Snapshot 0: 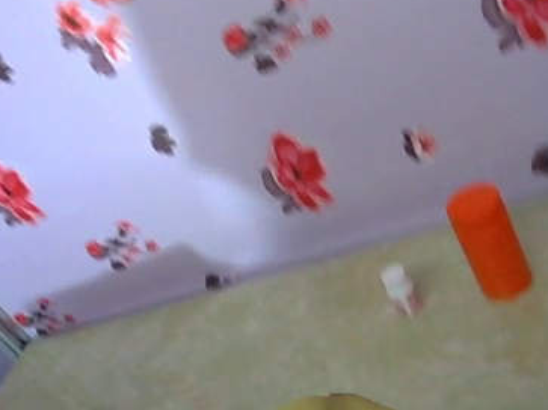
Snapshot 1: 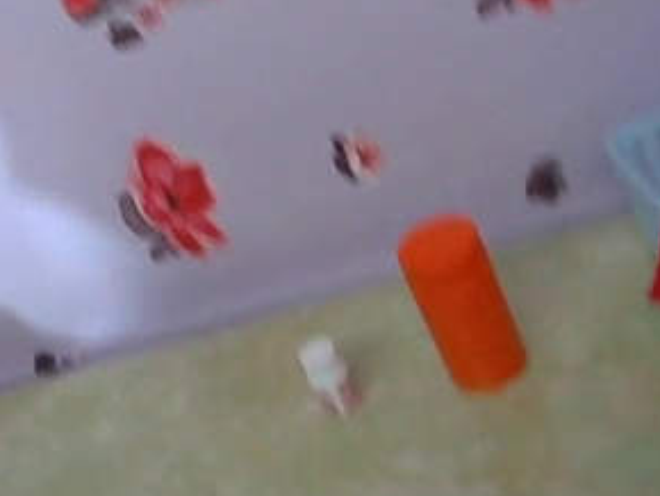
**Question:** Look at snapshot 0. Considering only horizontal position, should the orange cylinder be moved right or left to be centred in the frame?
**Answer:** left

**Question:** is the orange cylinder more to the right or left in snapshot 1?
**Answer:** right

